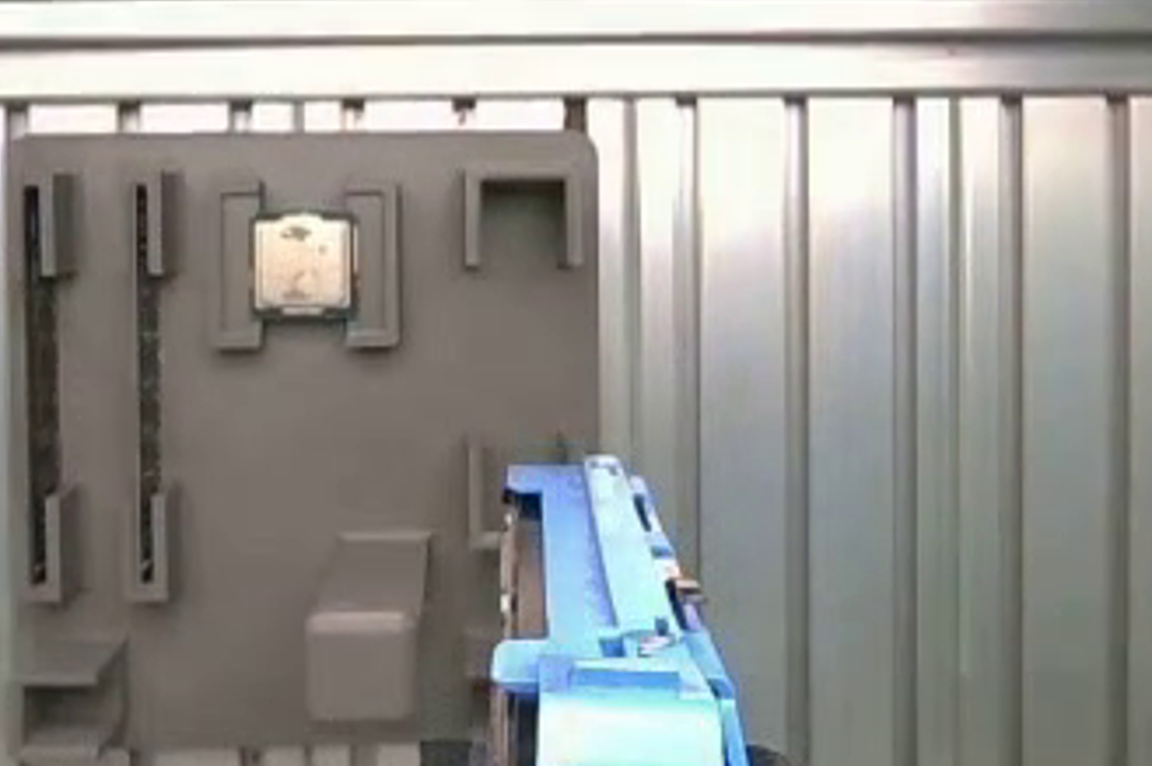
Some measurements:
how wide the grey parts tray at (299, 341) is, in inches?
Something like 7.6 in.
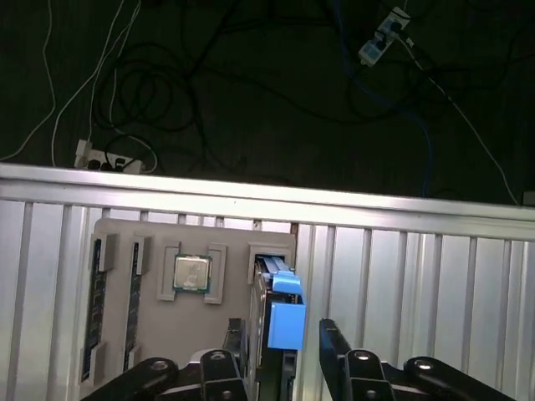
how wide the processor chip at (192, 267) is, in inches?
Something like 1.3 in.
